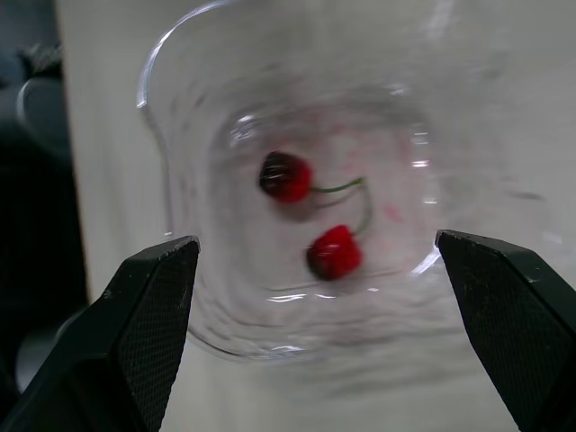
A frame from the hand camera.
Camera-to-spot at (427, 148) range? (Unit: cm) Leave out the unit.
21.1

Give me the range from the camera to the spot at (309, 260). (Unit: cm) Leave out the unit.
19.7

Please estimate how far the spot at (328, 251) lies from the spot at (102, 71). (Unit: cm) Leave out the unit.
18.7

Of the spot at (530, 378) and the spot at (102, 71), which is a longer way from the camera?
spot at (102, 71)

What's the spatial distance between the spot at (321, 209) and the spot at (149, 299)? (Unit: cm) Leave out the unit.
15.2

